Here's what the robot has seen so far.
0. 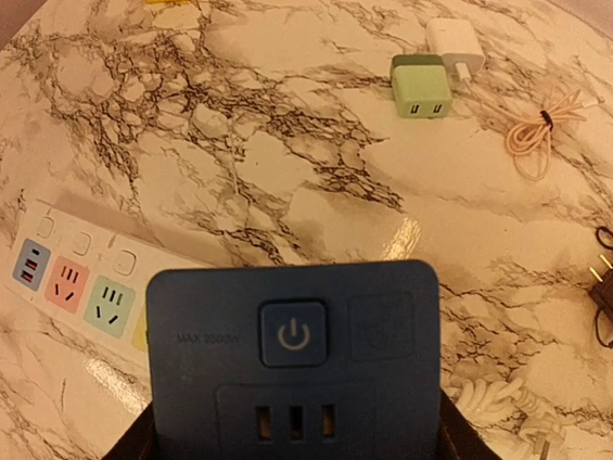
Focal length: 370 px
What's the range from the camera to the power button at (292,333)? 0.068 meters.
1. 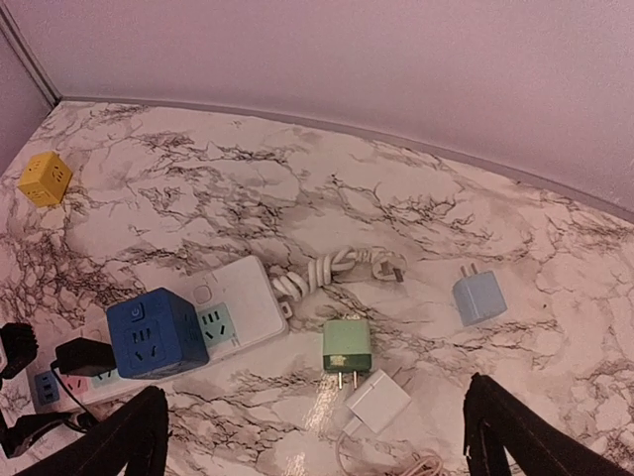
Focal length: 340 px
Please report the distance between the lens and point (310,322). 0.318 meters.
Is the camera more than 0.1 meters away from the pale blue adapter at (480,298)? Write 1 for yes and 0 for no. 1
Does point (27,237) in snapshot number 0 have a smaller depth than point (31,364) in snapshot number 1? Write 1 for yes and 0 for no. 1
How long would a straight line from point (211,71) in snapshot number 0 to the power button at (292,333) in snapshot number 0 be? 0.293 meters.
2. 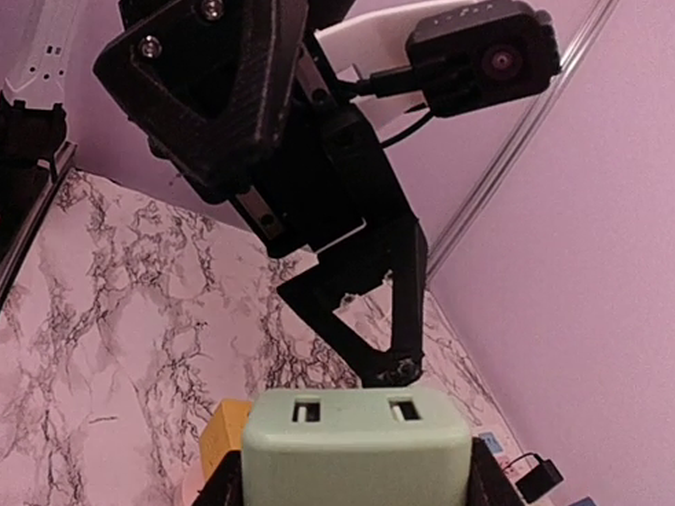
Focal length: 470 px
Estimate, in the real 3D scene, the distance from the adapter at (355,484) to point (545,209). 0.821 meters.
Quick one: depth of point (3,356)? 0.347 meters.
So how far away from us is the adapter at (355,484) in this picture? 0.072 meters.
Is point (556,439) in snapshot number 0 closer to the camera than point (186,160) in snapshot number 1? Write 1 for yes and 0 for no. 1
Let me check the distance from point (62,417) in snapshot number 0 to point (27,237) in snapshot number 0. 0.146 meters.
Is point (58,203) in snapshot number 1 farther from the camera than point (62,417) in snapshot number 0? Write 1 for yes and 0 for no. 1
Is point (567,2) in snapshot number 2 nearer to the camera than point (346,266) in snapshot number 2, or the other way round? Point (346,266) in snapshot number 2.
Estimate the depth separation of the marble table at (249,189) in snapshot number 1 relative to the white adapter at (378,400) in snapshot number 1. 0.146 meters.
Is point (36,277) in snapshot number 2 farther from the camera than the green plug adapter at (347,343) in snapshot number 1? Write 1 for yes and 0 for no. 1
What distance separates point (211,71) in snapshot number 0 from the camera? 0.301 meters.
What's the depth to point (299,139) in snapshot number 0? 0.275 meters.
